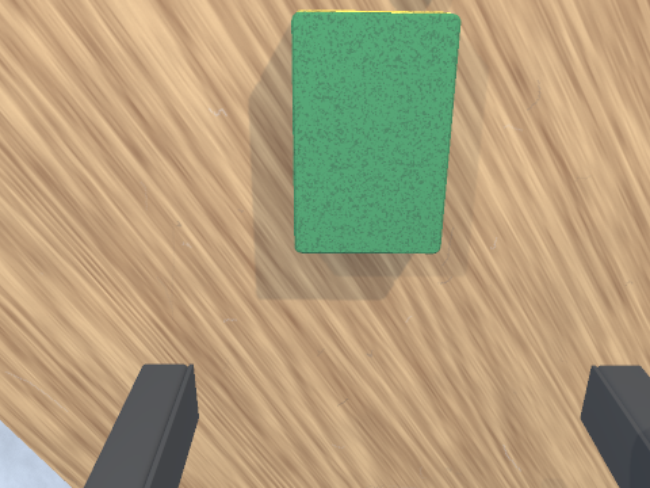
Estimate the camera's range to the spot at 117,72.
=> 0.256 meters from the camera.
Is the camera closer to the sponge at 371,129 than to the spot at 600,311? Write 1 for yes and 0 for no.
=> 1
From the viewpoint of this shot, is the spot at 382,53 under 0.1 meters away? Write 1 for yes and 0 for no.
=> 0
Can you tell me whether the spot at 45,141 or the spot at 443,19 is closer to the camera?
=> The spot at 443,19 is in front.
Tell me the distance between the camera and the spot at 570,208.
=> It's roughly 0.281 meters from the lens.
